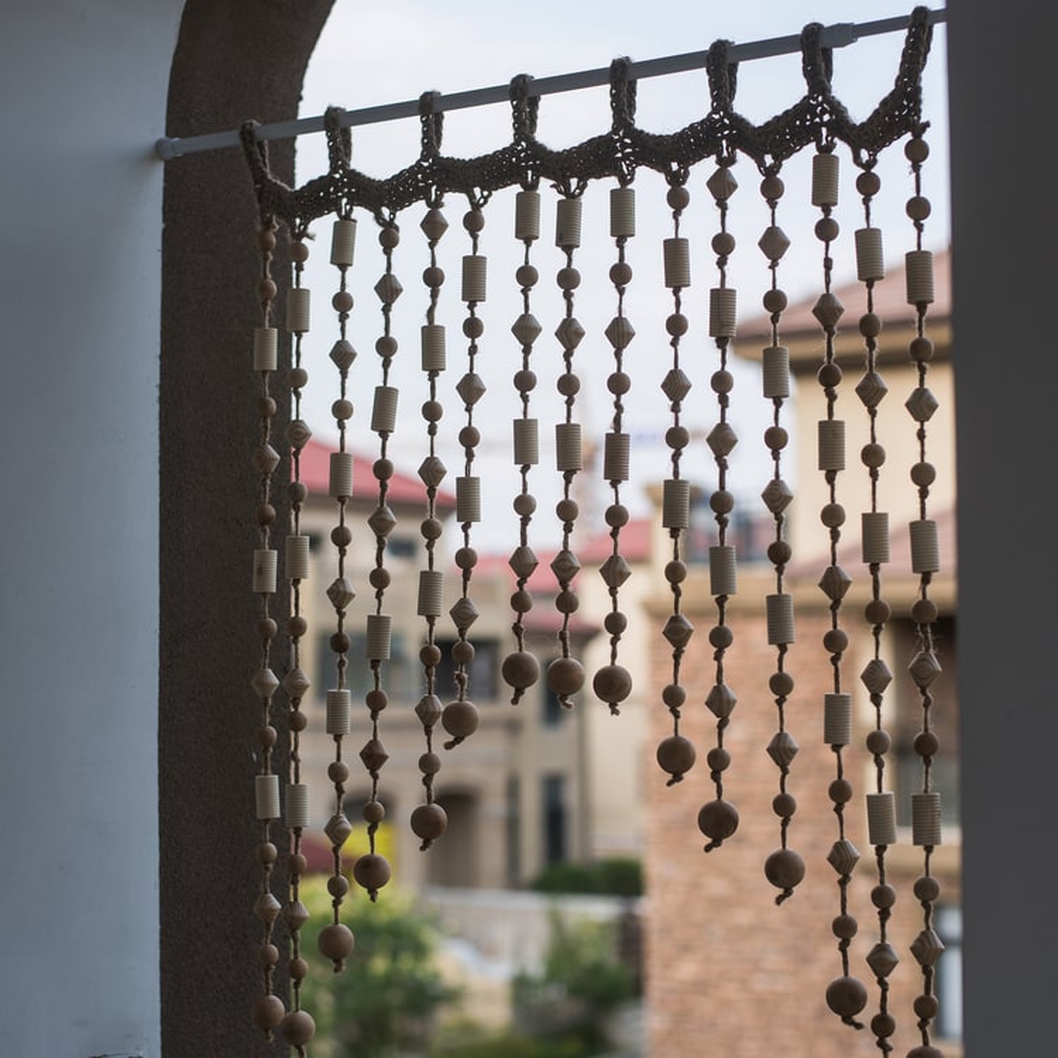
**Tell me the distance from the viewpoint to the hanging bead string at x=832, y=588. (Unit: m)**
1.68

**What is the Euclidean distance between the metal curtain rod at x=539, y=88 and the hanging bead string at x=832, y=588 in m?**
0.46

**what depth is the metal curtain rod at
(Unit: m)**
1.77

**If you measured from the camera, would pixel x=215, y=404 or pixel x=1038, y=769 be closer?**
pixel x=1038, y=769

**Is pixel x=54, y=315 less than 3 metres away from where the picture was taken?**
Yes.

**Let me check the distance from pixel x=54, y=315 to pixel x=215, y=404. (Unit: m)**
0.19

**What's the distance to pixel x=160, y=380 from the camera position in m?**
1.98

